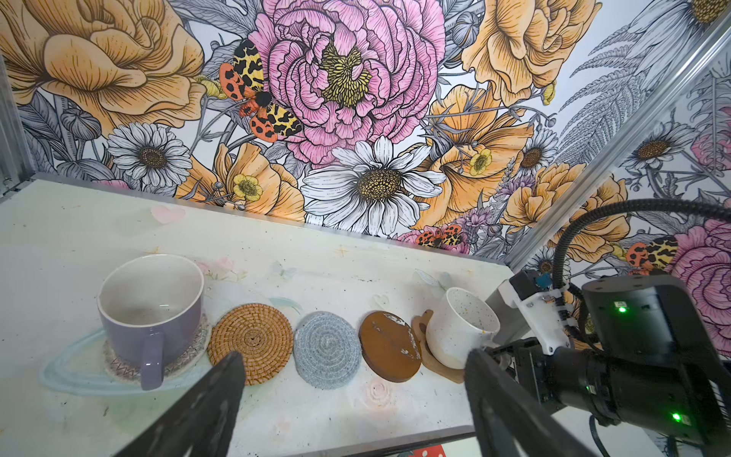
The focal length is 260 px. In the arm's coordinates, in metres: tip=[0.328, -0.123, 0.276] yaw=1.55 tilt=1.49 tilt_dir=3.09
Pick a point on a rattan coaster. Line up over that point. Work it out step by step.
Rattan coaster: pixel (252, 330)
Going straight down, the gripper lands: below the picture
Error right in the picture ~ -0.051 m
Error up in the picture ~ 0.179 m
Picture right, in the arm's axes = (cos(yaw), sin(yaw)) = (cos(1.55), sin(1.55)) = (0.021, 1.000)
Picture up, in the arm's axes = (-sin(yaw), cos(yaw)) = (-1.000, 0.021)
Move = error right * picture right + error up * picture up = -0.051 * (0.021, 1.000) + 0.179 * (-1.000, 0.021) = (-0.180, -0.047) m
New position = tip + move = (0.328, -0.123) + (-0.180, -0.047) = (0.148, -0.170) m
Length of the move = sqrt((-0.180)**2 + (-0.047)**2) = 0.186 m
Lined up before the move (within 0.02 m)? 0.186 >= 0.02, so no
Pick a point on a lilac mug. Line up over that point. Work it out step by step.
Lilac mug: pixel (148, 299)
Going straight down, the gripper lands: below the picture
Error right in the picture ~ -0.177 m
Error up in the picture ~ 0.168 m
Picture right, in the arm's axes = (cos(yaw), sin(yaw)) = (cos(1.55), sin(1.55)) = (0.021, 1.000)
Picture up, in the arm's axes = (-sin(yaw), cos(yaw)) = (-1.000, 0.021)
Move = error right * picture right + error up * picture up = -0.177 * (0.021, 1.000) + 0.168 * (-1.000, 0.021) = (-0.172, -0.173) m
New position = tip + move = (0.328, -0.123) + (-0.172, -0.173) = (0.156, -0.296) m
Length of the move = sqrt((-0.172)**2 + (-0.173)**2) = 0.244 m
Lined up before the move (within 0.02 m)? 0.244 >= 0.02, so no
